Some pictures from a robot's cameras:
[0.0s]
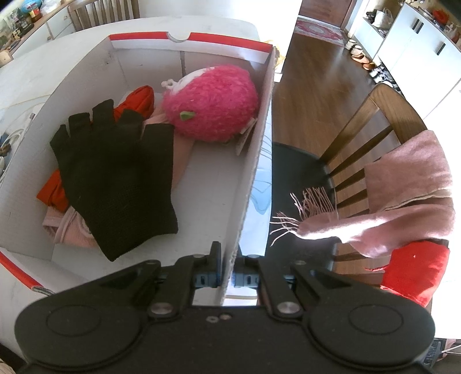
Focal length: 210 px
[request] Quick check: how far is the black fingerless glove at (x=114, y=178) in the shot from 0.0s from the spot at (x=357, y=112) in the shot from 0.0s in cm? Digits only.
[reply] 55.3
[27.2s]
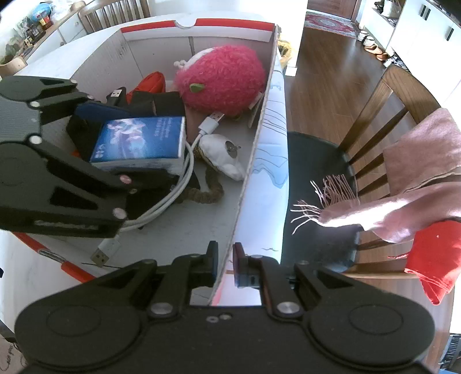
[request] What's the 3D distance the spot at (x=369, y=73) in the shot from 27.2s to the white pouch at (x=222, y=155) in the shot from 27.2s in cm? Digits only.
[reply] 203.1
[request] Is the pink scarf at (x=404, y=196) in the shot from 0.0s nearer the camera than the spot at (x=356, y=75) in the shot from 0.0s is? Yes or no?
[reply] yes
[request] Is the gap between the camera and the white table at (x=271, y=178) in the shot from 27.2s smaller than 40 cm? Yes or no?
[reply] yes
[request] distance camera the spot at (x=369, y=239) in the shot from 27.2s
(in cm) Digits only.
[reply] 49.6
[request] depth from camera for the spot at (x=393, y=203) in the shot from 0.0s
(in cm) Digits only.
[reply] 33.3
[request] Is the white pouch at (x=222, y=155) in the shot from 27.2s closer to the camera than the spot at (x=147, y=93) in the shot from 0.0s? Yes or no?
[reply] yes
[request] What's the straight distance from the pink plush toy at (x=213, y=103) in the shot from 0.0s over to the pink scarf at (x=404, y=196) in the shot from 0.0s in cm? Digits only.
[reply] 38.6
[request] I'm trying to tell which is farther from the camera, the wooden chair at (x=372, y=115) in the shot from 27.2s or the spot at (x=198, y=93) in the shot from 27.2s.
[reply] wooden chair at (x=372, y=115) in the shot from 27.2s
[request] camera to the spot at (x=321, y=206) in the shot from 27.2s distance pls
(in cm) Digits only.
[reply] 52.9
